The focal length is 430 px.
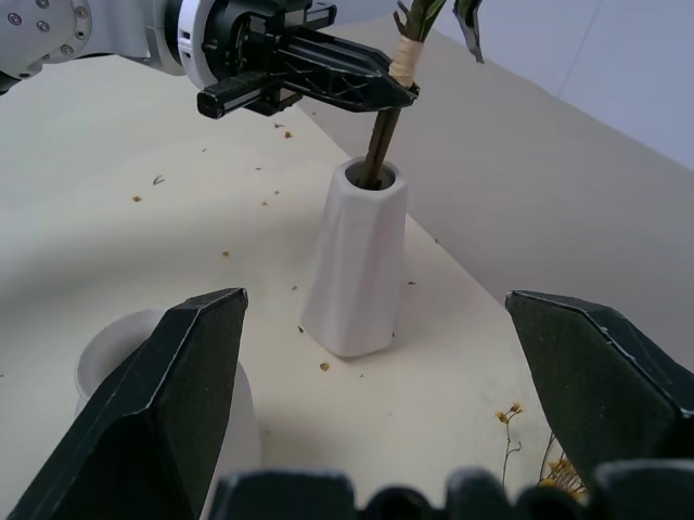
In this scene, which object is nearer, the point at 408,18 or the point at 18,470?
the point at 408,18

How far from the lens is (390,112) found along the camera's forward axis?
0.211 m

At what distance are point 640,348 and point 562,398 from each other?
0.065 feet

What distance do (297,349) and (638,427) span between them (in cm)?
29.2

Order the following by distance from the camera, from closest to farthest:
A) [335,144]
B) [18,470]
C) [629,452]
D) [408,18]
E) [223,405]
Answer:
1. [629,452]
2. [223,405]
3. [408,18]
4. [18,470]
5. [335,144]

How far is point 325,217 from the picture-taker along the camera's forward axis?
0.276 metres

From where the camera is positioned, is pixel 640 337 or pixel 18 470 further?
pixel 18 470

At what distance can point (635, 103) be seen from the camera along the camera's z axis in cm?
57.4

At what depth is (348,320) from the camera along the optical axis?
0.297 metres

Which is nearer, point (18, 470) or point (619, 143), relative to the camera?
point (18, 470)

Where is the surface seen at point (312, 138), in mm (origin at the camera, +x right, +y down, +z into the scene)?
(-38, -155, 543)

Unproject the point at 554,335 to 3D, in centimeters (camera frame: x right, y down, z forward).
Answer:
(4.1, 1.5, 8.3)

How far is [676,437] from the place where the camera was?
0.059m

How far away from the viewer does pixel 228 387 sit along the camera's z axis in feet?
0.290

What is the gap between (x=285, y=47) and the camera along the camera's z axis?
215 mm

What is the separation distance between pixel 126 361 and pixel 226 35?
7.94 inches

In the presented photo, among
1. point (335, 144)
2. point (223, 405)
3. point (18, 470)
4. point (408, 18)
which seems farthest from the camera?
point (335, 144)

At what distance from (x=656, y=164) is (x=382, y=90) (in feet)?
1.926

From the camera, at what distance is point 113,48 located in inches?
9.59

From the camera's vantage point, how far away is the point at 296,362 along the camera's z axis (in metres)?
0.332

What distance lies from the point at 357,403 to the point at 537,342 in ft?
0.799

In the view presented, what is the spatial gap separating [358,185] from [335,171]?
1.6 centimetres

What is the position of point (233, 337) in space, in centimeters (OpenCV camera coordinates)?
(-2.4, 1.7, 9.5)
